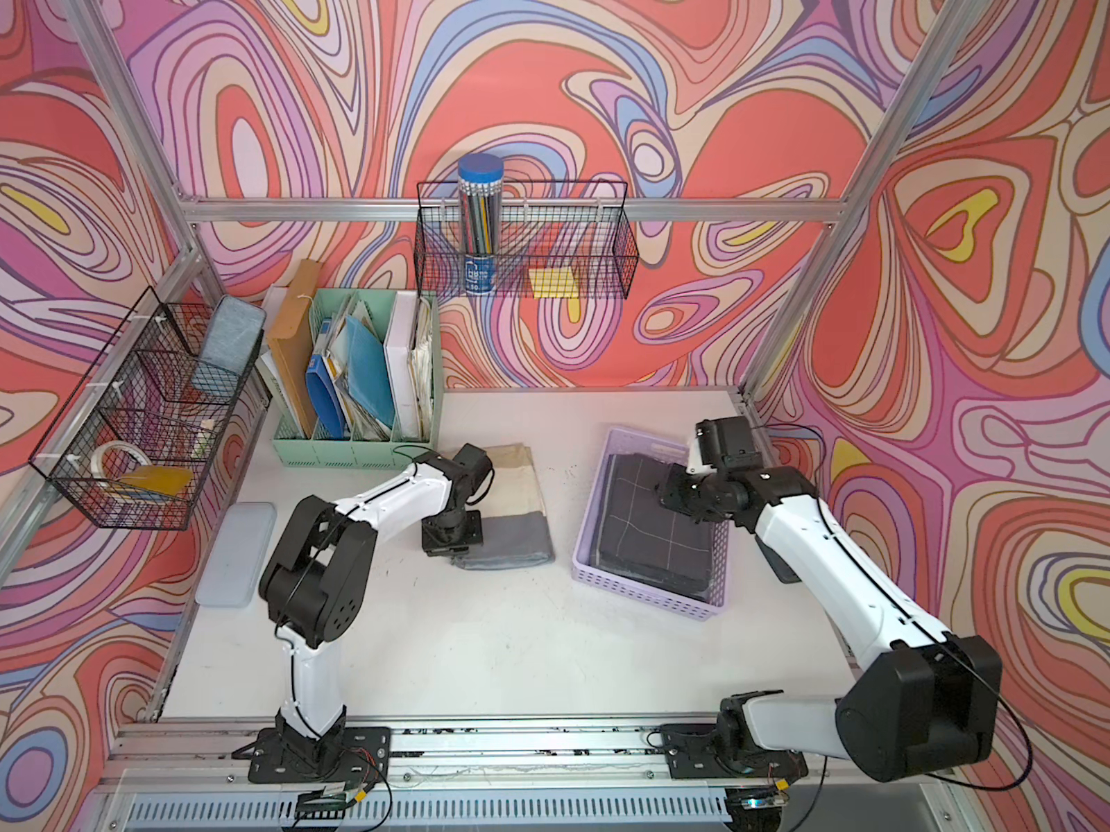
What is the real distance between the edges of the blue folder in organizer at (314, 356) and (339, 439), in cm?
19.5
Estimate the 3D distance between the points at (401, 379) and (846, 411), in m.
0.828
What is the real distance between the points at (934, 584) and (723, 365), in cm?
62.0
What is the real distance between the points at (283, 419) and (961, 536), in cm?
115.5
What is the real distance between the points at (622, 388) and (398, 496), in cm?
82.1
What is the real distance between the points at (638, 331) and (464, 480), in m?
0.655
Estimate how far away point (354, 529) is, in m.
0.518
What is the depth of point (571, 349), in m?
1.182
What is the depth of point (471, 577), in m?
0.930
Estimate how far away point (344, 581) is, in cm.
52.8
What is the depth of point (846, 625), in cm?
47.3
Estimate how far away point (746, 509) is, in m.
0.593
